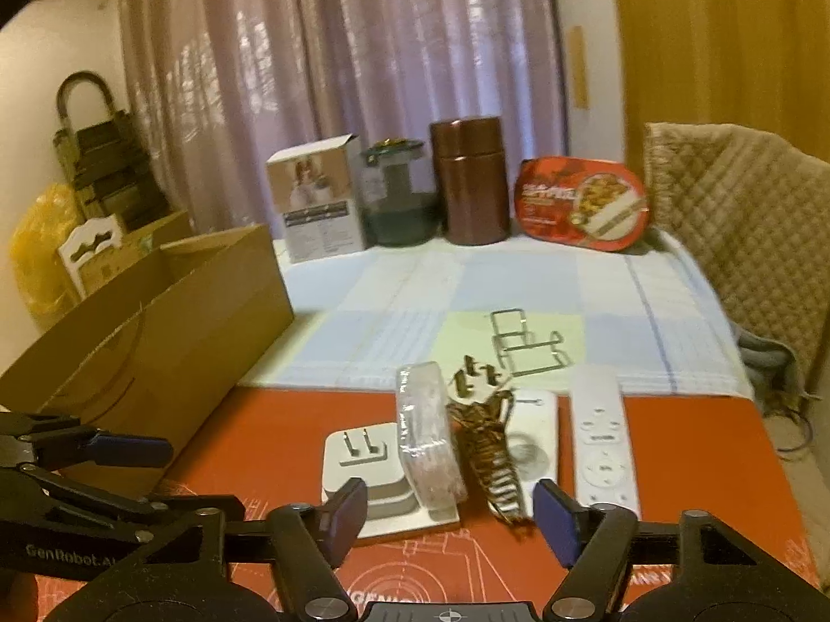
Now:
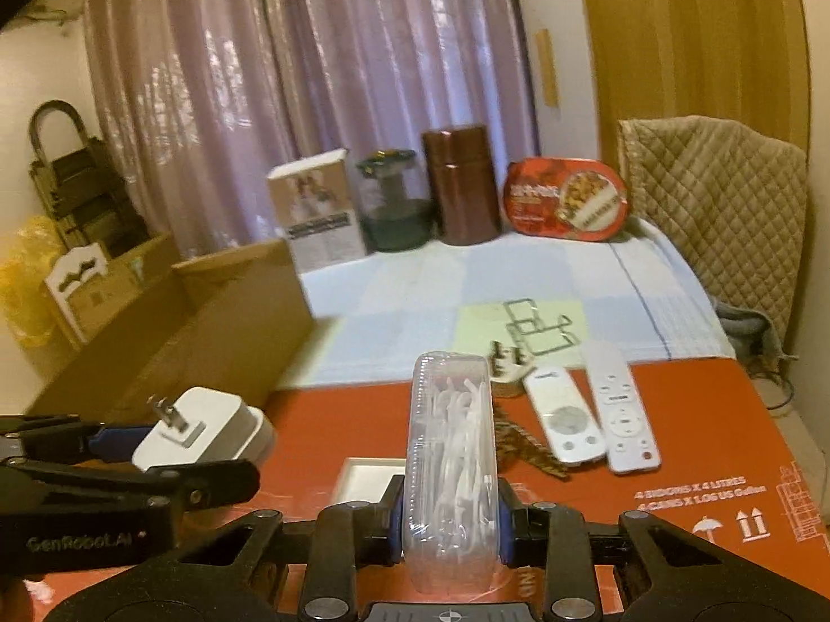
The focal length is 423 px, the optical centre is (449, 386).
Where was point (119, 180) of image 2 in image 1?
[144, 155]
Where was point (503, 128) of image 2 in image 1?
[533, 130]
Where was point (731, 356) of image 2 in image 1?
[746, 394]
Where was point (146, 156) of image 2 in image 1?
[171, 133]
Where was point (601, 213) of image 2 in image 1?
[618, 221]
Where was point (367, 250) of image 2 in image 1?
[366, 244]
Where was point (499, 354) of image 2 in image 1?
[471, 371]
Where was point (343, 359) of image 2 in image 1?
[313, 359]
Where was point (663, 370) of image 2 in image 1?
[664, 406]
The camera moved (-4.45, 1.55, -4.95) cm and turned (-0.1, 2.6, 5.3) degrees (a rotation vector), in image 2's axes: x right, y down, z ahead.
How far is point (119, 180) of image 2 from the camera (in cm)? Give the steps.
In image 1: (144, 155)
Lens distortion: too large to triangulate
Depth ≈ 139.0 cm
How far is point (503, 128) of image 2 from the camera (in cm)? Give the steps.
In image 1: (533, 130)
Lens distortion: too large to triangulate
Depth ≈ 133.2 cm
